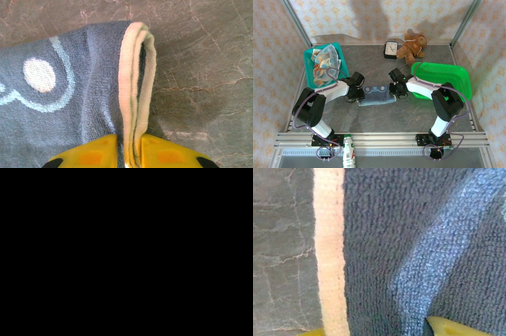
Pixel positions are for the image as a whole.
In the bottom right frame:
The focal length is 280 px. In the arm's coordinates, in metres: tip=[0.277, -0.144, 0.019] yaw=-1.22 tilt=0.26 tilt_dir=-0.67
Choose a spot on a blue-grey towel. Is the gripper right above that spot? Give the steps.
Blue-grey towel: at (452, 200)
Going straight down, the gripper lands at: (381, 332)
Offset right in the image ~ 0.023 m
Offset up in the image ~ 0.044 m
Image right, in the arm's axes = (cos(yaw), sin(yaw)) = (cos(-1.22), sin(-1.22)) = (0.344, -0.939)
Image up, in the arm's axes = (-sin(yaw), cos(yaw)) = (0.939, 0.344)
Move = offset right * image right + offset up * image up = 0.023 * (0.344, -0.939) + 0.044 * (0.939, 0.344) = (0.049, -0.006) m
Goal = tip + move = (0.277, -0.144) + (0.049, -0.006) = (0.326, -0.150) m
Distance to move = sqrt(0.049**2 + (-0.006)**2) = 0.049 m
Lined up (within 0.02 m)? 0.049 >= 0.02, so no
